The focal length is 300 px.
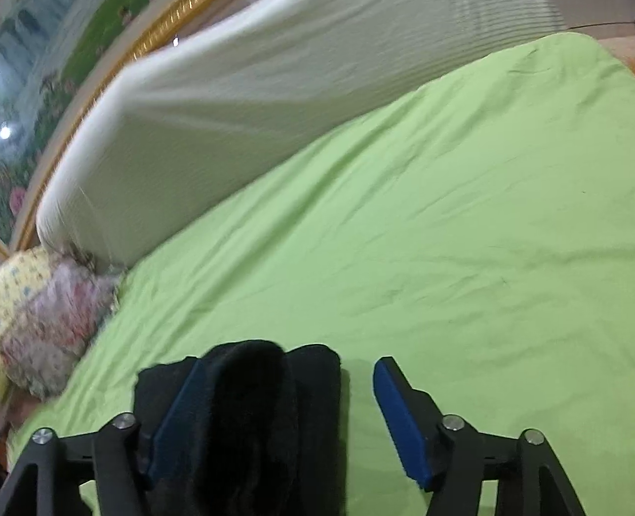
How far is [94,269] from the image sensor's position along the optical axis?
702 mm

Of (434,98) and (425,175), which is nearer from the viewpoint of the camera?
(425,175)

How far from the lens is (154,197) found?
0.578m

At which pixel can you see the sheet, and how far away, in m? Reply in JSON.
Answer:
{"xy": [439, 253], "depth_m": 0.243}

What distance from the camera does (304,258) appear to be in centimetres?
36.4

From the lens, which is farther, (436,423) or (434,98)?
(434,98)

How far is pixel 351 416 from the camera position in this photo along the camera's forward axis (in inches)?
7.30

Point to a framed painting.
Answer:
[44,56]

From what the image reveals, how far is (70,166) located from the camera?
0.528m

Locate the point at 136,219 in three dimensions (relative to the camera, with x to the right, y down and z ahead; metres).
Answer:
(-0.418, -0.096, 0.616)

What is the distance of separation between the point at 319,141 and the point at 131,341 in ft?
1.662

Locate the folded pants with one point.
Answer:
[252,441]

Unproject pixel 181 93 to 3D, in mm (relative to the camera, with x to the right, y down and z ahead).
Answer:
(-239, -309, 461)

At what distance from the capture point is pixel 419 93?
43.3cm

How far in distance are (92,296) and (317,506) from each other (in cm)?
79.6

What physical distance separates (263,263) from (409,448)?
0.354 m

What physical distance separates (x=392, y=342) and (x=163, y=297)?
1.524ft

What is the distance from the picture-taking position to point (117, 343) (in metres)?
0.525

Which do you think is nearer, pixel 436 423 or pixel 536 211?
pixel 436 423

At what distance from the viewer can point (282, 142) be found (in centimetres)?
52.1
